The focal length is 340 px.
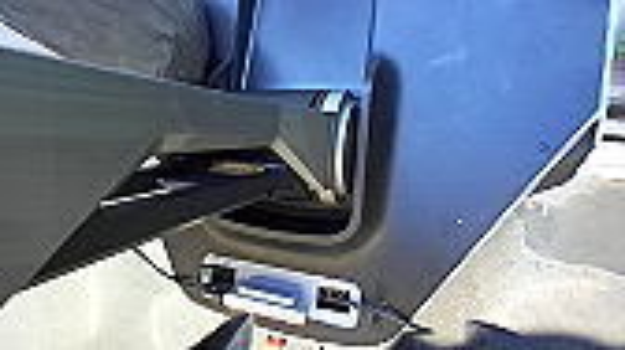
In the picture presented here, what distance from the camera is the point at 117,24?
0.950 feet

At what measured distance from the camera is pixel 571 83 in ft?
1.032

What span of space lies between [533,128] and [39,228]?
351 millimetres

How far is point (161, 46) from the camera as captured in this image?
340 millimetres

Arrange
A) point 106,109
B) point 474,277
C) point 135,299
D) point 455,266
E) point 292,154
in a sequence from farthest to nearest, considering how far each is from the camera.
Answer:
point 135,299 > point 474,277 > point 455,266 > point 292,154 > point 106,109

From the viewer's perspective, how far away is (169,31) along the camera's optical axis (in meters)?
0.339

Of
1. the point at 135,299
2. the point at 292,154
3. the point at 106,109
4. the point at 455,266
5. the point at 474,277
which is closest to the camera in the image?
the point at 106,109

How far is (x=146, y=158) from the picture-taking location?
131mm

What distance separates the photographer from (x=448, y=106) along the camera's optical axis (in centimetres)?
30.8

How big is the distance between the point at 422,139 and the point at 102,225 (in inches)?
10.32

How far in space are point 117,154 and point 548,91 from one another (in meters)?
0.342

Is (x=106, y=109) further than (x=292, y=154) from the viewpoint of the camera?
No

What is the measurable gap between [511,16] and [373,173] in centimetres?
19.6

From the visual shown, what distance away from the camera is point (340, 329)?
38.2 cm

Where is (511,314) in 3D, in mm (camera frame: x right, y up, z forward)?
(387, -271, 650)

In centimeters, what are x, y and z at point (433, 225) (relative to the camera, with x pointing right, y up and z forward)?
(11.6, -4.8, 32.0)

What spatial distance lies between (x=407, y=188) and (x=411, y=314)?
0.541 feet

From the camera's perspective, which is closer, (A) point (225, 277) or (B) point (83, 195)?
(B) point (83, 195)

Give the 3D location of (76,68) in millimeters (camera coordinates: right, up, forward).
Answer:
(-74, 33, 105)

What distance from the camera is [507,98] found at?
0.964 feet

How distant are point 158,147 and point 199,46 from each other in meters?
0.278

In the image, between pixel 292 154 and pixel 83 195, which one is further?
pixel 292 154

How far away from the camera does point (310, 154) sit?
0.282 m
